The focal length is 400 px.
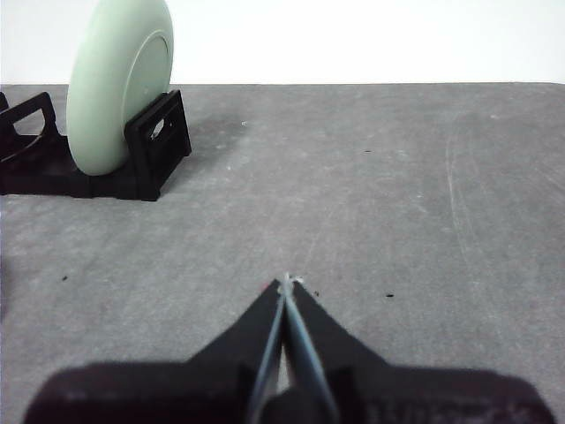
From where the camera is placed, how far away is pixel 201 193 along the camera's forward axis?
0.41 m

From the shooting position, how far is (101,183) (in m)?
0.40

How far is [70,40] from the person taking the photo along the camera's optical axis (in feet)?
2.32

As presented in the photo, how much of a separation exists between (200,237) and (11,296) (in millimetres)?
144

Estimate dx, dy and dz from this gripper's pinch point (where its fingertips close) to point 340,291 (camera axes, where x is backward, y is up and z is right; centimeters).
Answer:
(-15.8, -3.3, 3.7)

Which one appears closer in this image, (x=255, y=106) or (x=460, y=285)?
(x=460, y=285)

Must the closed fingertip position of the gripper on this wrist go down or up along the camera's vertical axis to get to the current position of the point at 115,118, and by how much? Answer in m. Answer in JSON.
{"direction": "up", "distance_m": 0.106}

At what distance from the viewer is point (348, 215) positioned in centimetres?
37.2

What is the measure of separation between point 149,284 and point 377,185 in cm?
24.2

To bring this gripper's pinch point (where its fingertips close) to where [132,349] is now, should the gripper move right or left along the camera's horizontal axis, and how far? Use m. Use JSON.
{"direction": "left", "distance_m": 0.099}

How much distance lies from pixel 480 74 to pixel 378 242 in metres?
0.50

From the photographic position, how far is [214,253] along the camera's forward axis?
330mm

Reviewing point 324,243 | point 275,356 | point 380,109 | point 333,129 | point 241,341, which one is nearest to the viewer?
point 241,341

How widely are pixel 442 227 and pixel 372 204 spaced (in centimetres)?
6.8

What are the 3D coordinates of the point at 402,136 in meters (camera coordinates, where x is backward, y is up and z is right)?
(-0.517, 0.096, 0.146)

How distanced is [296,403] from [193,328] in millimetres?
180

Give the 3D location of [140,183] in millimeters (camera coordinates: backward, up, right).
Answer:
(-395, 27, -147)

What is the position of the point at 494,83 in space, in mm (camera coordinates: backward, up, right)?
(-688, 219, 353)

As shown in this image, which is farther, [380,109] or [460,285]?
[380,109]

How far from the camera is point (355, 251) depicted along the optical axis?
329 mm

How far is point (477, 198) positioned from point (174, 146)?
1.080 ft

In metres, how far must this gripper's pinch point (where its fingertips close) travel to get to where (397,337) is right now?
0.15

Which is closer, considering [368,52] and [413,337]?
[413,337]

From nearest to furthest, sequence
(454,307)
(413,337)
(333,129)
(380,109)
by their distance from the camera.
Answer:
(413,337) → (454,307) → (333,129) → (380,109)

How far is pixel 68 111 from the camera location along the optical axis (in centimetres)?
31.7

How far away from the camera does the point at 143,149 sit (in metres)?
0.37

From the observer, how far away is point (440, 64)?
68.2 cm
